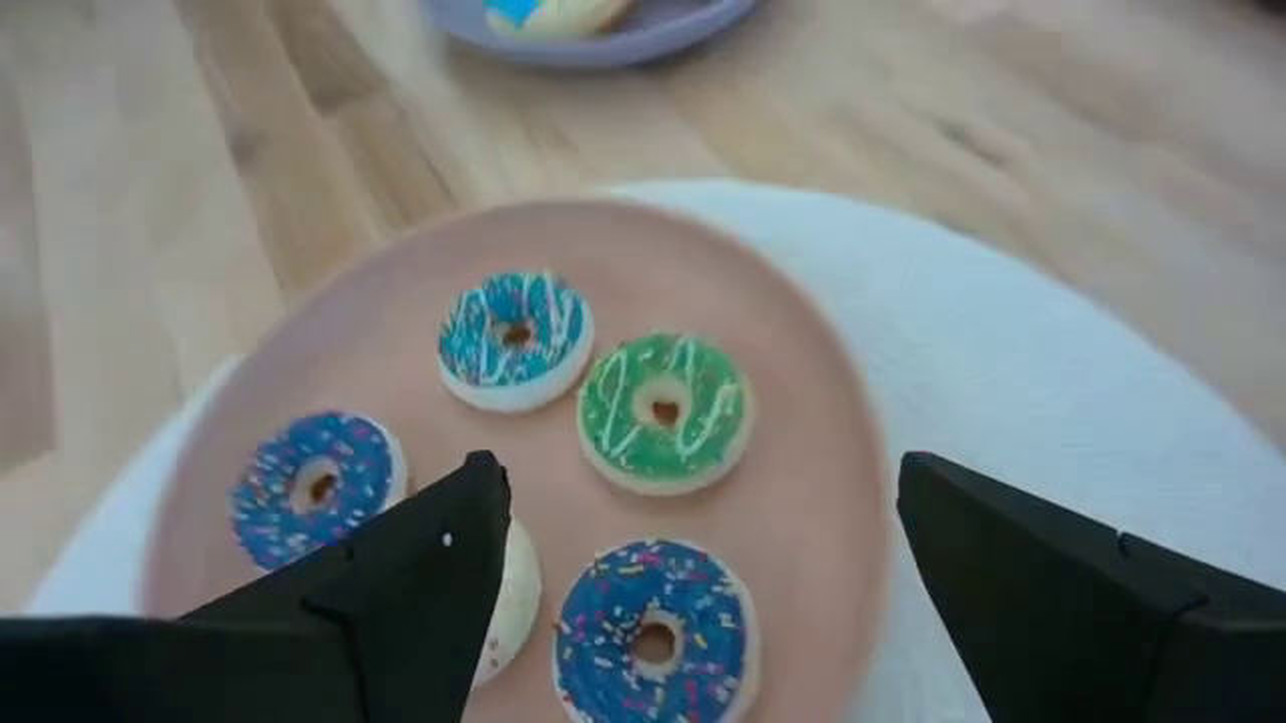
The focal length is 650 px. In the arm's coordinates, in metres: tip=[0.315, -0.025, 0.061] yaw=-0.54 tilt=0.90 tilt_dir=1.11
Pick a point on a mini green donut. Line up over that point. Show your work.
Mini green donut: at (664, 400)
Where the gripper would land: (706, 569)
Gap right in the picture: about -0.010 m
Gap up in the picture: about 0.050 m
Picture right, in the arm's axes = (cos(yaw), sin(yaw)) = (cos(-0.54), sin(-0.54)) = (0.858, -0.514)
Picture up, in the arm's axes = (-sin(yaw), cos(yaw)) = (0.514, 0.858)
Move = gap right * picture right + gap up * picture up = -0.010 * (0.858, -0.514) + 0.050 * (0.514, 0.858) = (0.017, 0.048) m
New position = tip + move = (0.315, -0.025) + (0.017, 0.048) = (0.332, 0.023) m
Length of the move = sqrt(0.017^2 + 0.048^2) = 0.051 m
Already lined up (within 0.02 m)? 0.051 >= 0.02, so no
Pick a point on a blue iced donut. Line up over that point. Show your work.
Blue iced donut: at (658, 593)
Where the gripper would land: (706, 569)
Gap right in the picture: about -0.012 m
Gap up in the picture: about -0.005 m
Picture right, in the arm's axes = (cos(yaw), sin(yaw)) = (cos(-0.54), sin(-0.54)) = (0.858, -0.514)
Picture up, in the arm's axes = (-sin(yaw), cos(yaw)) = (0.514, 0.858)
Move = gap right * picture right + gap up * picture up = -0.012 * (0.858, -0.514) + (-0.005) * (0.514, 0.858) = (-0.013, 0.002) m
New position = tip + move = (0.315, -0.025) + (-0.013, 0.002) = (0.302, -0.023) m
Length of the move = sqrt((-0.013)^2 + 0.002^2) = 0.013 m
Already lined up (within 0.02 m)? 0.013 < 0.02, so yes
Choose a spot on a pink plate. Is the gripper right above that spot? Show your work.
Pink plate: at (788, 519)
Where the gripper would land: (706, 569)
Gap right in the picture: about 0.023 m
Gap up in the picture: about 0.015 m
Picture right, in the arm's axes = (cos(yaw), sin(yaw)) = (cos(-0.54), sin(-0.54)) = (0.858, -0.514)
Picture up, in the arm's axes = (-sin(yaw), cos(yaw)) = (0.514, 0.858)
Move = gap right * picture right + gap up * picture up = 0.023 * (0.858, -0.514) + 0.015 * (0.514, 0.858) = (0.027, 0.001) m
New position = tip + move = (0.315, -0.025) + (0.027, 0.001) = (0.342, -0.024) m
Length of the move = sqrt(0.027^2 + 0.001^2) = 0.027 m
Lined up (within 0.02 m)? 0.027 >= 0.02, so no
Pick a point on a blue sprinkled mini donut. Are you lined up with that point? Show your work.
Blue sprinkled mini donut: at (515, 334)
Where the gripper would land: (706, 569)
Gap right in the picture: about -0.054 m
Gap up in the picture: about 0.071 m
Picture right, in the arm's axes = (cos(yaw), sin(yaw)) = (cos(-0.54), sin(-0.54)) = (0.858, -0.514)
Picture up, in the arm's axes = (-sin(yaw), cos(yaw)) = (0.514, 0.858)
Move = gap right * picture right + gap up * picture up = -0.054 * (0.858, -0.514) + 0.071 * (0.514, 0.858) = (-0.010, 0.089) m
New position = tip + move = (0.315, -0.025) + (-0.010, 0.089) = (0.305, 0.064) m
Length of the move = sqrt((-0.010)^2 + 0.089^2) = 0.090 m
Lined up (within 0.02 m)? 0.090 >= 0.02, so no
